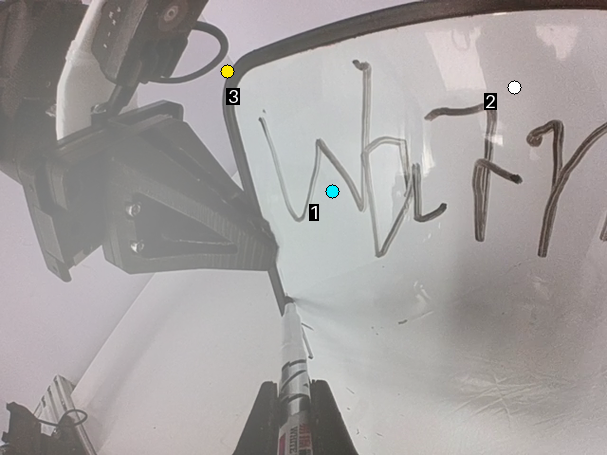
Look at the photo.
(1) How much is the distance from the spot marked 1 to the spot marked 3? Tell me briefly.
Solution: Just about 68.6 centimeters.
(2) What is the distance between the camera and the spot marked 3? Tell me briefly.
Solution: Approximately 67.4 centimeters.
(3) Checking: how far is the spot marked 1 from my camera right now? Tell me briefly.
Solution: Around 10.5 centimeters.
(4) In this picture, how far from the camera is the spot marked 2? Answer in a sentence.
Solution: It's roughly 5.9 centimeters from the lens.
